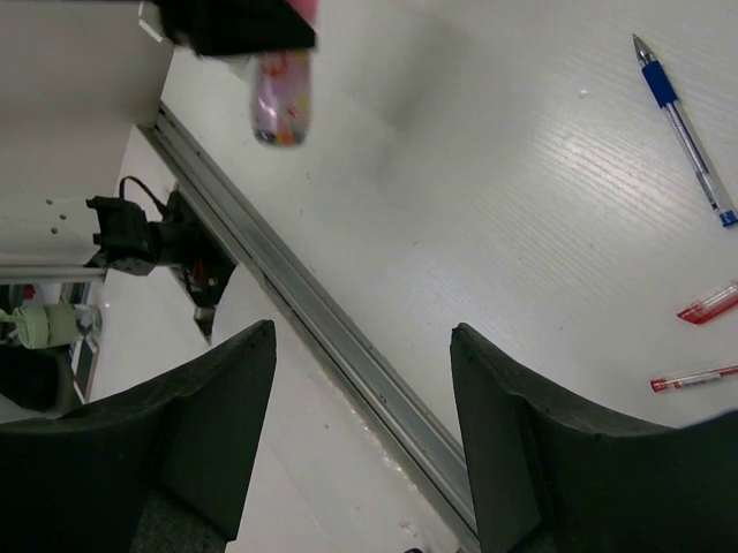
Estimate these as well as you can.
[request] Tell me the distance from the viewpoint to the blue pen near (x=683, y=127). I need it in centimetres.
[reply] Roughly 27.4 centimetres.
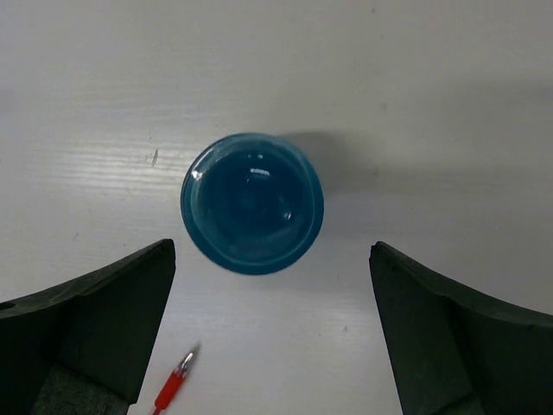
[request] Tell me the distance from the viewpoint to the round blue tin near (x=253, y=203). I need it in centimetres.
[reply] Roughly 15.1 centimetres.
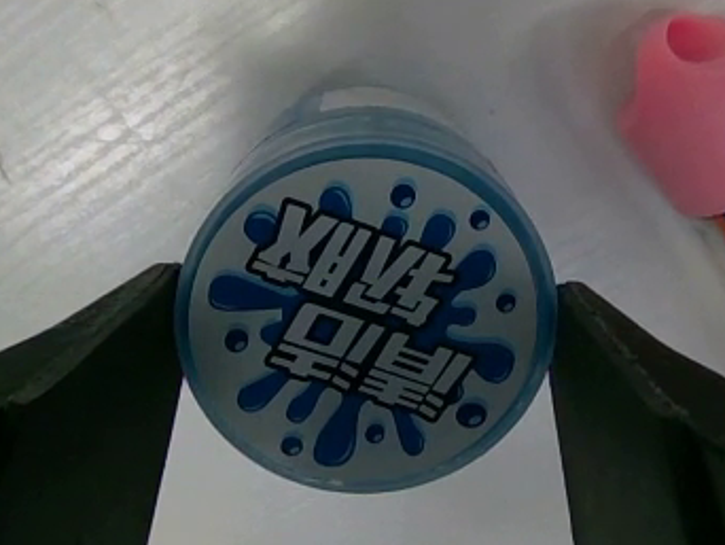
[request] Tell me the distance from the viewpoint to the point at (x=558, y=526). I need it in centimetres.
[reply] Roughly 25.9 centimetres.
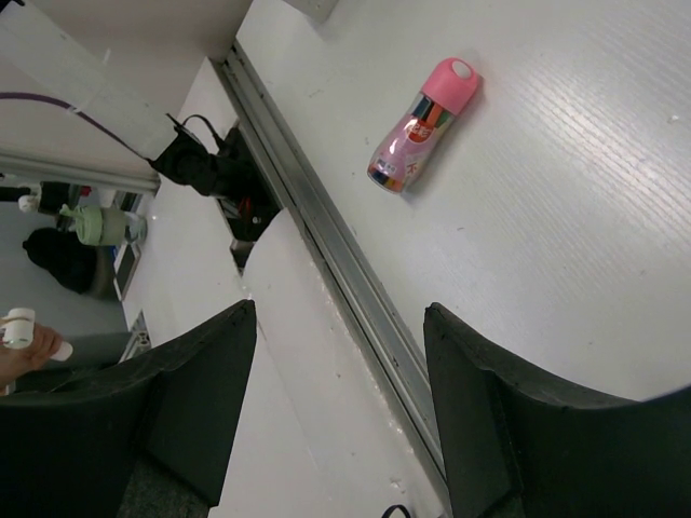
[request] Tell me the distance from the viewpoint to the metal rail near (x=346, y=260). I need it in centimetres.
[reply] Roughly 50.1 centimetres.
